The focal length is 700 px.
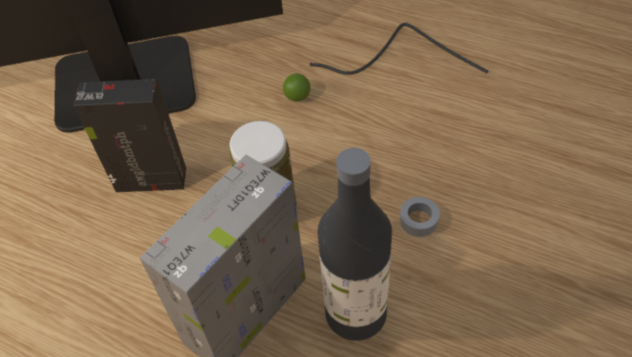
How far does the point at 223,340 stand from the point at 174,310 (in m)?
0.070

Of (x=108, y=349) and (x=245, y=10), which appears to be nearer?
(x=108, y=349)

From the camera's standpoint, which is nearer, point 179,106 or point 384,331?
point 384,331

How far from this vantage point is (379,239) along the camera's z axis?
683 millimetres

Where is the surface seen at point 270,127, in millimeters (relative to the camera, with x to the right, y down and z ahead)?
(-56, -63, 855)

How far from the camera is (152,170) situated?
948 millimetres

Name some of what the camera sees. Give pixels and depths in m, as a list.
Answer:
- box [131, 134]: 0.887 m
- ball [296, 87]: 1.042 m

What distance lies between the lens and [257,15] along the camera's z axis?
3.488ft

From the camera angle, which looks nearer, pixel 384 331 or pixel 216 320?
pixel 216 320

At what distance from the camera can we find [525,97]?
3.460 feet

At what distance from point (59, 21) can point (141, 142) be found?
247mm

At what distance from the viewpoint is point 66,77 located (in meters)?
1.121

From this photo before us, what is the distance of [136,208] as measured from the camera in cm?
96.9

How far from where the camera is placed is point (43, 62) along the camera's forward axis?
1.161 metres

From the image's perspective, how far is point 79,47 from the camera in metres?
1.039

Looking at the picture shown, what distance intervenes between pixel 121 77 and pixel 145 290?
14.00 inches

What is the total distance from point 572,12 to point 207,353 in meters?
0.815

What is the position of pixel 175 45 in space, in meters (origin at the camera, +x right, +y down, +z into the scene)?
(-0.232, -0.219, 1.152)
